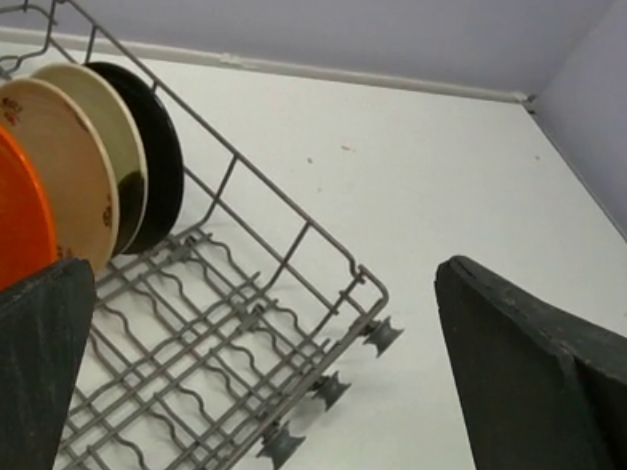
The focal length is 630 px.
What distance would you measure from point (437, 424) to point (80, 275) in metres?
0.45

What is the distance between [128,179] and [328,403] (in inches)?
8.69

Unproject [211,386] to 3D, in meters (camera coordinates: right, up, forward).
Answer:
(-0.076, -0.112, 0.470)

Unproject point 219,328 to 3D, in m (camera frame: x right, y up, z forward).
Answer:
(-0.076, -0.075, 0.506)

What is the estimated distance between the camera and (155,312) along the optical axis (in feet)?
1.59

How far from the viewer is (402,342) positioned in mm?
575

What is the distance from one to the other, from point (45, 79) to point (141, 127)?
0.07 meters

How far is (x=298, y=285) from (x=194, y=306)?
10.5 centimetres

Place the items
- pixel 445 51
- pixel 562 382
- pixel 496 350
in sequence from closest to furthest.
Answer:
pixel 562 382 < pixel 496 350 < pixel 445 51

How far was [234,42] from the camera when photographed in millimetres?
757

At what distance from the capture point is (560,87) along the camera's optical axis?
99.0 centimetres

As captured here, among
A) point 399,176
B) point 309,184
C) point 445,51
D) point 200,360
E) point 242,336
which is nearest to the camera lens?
point 200,360

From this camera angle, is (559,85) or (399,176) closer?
(399,176)

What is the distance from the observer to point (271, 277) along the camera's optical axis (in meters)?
0.56

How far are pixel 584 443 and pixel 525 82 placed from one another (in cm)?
103.3

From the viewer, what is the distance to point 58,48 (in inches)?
22.93

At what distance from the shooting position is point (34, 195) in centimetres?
35.4

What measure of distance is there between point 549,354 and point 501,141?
2.782ft

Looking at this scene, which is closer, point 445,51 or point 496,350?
point 496,350

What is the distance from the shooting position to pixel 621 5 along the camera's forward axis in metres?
0.90

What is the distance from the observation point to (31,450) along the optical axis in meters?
0.12

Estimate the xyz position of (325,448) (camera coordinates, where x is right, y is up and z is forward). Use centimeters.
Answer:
(0.8, -15.9, 47.8)

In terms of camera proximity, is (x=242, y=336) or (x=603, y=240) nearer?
(x=242, y=336)
